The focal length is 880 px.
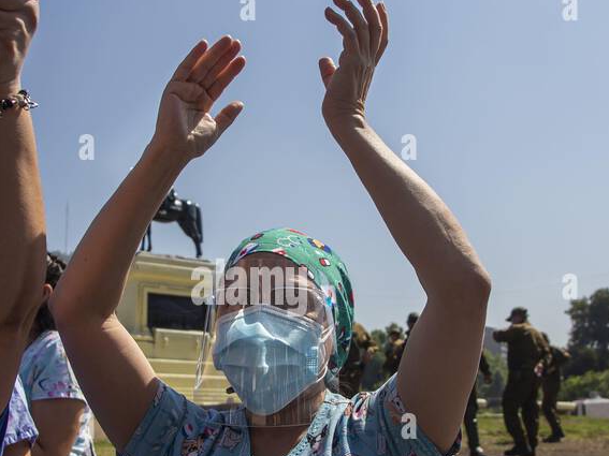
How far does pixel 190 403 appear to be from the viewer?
7.07ft

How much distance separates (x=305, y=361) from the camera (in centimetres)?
209

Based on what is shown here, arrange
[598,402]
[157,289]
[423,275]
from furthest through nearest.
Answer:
[598,402] > [157,289] > [423,275]

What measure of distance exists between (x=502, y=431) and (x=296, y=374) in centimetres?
1670

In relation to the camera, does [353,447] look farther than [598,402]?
No

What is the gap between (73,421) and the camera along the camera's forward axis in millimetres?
3091

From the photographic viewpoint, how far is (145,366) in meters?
2.10

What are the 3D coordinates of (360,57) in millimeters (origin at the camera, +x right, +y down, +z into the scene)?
(129, -397, 2168)

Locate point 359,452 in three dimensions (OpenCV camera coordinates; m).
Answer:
(0.12, 0.50, 1.95)

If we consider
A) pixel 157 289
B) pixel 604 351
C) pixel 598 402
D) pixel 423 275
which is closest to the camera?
pixel 423 275

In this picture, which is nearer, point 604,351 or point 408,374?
point 408,374

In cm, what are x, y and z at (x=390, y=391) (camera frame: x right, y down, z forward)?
(20, 37, 201)

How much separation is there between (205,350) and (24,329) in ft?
4.15

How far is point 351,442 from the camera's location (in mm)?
1981

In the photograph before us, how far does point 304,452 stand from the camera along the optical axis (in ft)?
6.49

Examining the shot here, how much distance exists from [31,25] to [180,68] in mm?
805

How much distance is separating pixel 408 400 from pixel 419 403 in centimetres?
3

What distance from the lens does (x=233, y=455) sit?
1993 millimetres

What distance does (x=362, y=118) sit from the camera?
2107 mm

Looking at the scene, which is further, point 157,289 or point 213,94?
point 157,289

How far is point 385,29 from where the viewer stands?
2209mm

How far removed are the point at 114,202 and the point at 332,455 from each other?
75cm

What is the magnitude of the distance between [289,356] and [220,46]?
29.3 inches
